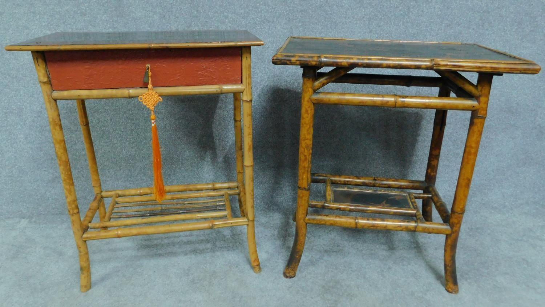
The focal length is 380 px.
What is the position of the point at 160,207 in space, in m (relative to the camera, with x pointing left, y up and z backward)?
(0.38, -0.18, -1.29)

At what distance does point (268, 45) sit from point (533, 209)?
126 centimetres

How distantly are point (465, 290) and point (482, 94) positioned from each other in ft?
2.00

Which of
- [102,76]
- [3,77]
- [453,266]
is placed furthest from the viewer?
[3,77]

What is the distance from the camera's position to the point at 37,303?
110cm

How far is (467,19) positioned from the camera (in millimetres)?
1361

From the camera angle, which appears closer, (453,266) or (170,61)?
(170,61)

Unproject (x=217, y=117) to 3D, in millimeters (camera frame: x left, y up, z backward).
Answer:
(218, 142, -1502)

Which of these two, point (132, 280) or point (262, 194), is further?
point (262, 194)

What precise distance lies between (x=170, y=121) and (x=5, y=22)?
63 centimetres

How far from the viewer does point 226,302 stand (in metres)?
1.11

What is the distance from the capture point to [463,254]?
51.9 inches

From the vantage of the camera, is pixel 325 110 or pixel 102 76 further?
pixel 325 110

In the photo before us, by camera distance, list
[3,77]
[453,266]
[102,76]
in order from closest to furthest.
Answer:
1. [102,76]
2. [453,266]
3. [3,77]

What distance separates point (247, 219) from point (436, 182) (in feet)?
2.90

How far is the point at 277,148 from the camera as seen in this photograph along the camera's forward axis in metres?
1.56

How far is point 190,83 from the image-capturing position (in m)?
0.98

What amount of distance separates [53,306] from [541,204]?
1.81m

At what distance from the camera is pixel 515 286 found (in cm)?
118

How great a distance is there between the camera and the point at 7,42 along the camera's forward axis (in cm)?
132

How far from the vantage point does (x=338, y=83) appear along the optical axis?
1.44 metres

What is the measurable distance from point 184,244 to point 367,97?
0.82 meters

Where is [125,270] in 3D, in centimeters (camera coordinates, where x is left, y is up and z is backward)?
(48, -38, -124)
